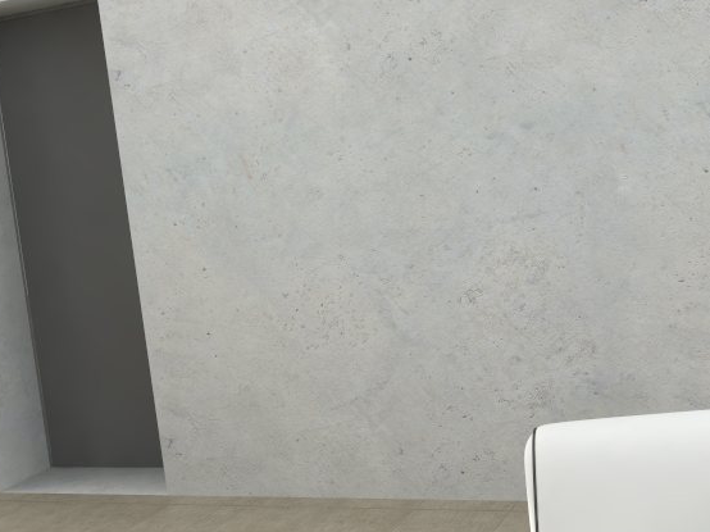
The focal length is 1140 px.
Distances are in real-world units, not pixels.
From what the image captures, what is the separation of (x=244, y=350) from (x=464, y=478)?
3.23 feet

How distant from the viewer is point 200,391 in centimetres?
458

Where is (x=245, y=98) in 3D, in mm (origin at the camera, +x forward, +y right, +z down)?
(4288, -416, -638)

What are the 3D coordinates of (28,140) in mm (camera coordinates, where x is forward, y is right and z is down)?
(5186, -1489, -575)

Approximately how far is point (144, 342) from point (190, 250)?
0.77 meters

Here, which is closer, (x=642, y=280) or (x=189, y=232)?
(x=642, y=280)

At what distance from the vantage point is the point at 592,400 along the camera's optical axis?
3913 millimetres

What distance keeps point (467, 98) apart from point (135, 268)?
1.86 metres

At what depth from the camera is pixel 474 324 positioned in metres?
4.05

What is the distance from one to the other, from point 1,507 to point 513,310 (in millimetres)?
2387

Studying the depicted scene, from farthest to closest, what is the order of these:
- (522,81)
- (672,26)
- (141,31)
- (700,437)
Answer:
(141,31)
(522,81)
(672,26)
(700,437)

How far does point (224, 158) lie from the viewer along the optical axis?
4.37 m

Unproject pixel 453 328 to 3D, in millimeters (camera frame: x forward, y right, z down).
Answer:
(4084, 351, 223)

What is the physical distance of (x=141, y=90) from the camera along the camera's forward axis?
4477 millimetres

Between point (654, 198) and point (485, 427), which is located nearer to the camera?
point (654, 198)

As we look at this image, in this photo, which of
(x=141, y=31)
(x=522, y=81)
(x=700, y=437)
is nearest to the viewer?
(x=700, y=437)

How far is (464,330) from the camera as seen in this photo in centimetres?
407

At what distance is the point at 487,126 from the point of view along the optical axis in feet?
12.8

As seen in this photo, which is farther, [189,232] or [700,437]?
[189,232]

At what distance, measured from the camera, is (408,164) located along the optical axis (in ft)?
13.3

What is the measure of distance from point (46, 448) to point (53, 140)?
1448 millimetres

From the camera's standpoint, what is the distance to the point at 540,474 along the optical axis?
7.68 ft

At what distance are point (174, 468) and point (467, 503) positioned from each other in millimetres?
1262
